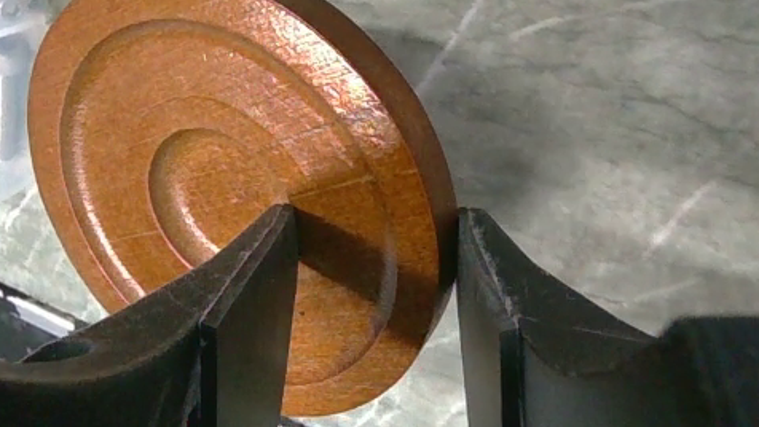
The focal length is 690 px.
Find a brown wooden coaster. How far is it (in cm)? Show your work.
Position in the image: (222, 105)
Edge pixels: (40, 51), (446, 289)
Apparent span = sqrt((446 - 40)^2 + (289 - 51)^2) = 471 px
Physical span ≈ 10.3 cm
Depth = focal length * physical span / apparent span = 690 * 10.3 / 471 = 15.1 cm
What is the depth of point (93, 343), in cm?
7.7
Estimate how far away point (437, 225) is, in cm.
13.3
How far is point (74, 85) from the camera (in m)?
0.154
